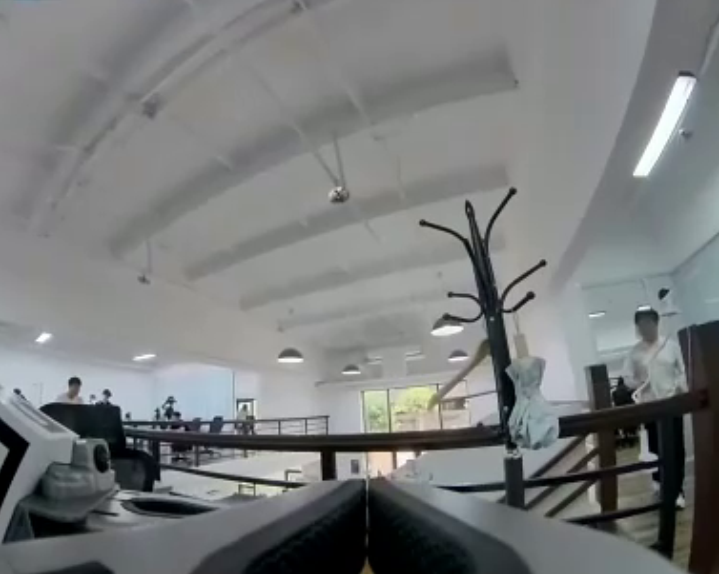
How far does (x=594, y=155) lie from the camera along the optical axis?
52.07 inches

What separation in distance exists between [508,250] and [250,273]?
14.329ft

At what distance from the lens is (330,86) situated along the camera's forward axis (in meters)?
2.298

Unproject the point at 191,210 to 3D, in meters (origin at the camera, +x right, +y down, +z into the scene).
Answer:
(-2.035, -0.986, 3.291)

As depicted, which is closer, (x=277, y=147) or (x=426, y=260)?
(x=277, y=147)

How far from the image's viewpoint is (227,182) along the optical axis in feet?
10.108

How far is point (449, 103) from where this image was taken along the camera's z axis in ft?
8.087

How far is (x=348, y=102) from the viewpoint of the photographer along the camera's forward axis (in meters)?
2.452

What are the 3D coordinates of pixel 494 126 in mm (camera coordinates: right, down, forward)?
(1342, -1668, 2675)

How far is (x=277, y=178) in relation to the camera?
3.234m

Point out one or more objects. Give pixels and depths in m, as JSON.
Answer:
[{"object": "umbrella", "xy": [529, 403], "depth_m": 0.571}]

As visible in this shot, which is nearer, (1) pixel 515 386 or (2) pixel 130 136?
(1) pixel 515 386

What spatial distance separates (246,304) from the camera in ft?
18.007

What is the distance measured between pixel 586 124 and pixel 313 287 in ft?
14.591

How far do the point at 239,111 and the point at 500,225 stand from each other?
3.598 m

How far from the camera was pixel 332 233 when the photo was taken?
165.53 inches

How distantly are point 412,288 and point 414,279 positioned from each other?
0.318 m

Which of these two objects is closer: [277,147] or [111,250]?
[277,147]
